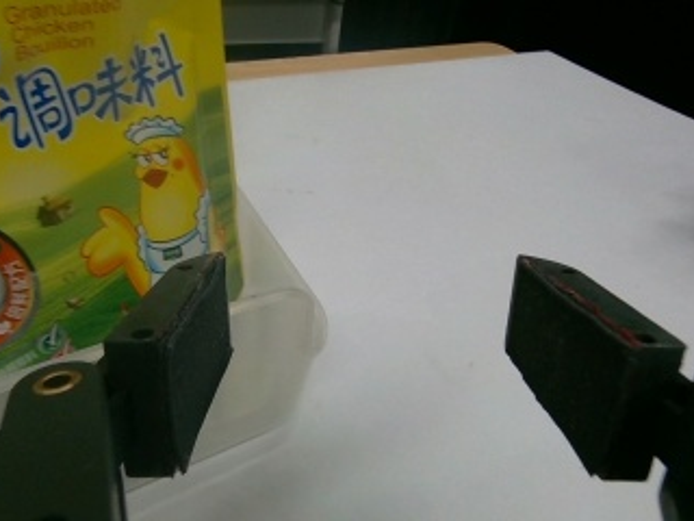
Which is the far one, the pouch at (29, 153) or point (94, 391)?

I'd go with the pouch at (29, 153).

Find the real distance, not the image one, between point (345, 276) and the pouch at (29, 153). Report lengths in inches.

roughly 6.7 in

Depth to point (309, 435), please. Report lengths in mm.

193 mm from the camera.

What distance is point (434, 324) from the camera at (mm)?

That's 248 mm.

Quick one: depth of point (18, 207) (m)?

Point (18, 207) sits about 0.123 m away.

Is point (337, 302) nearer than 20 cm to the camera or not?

Nope.

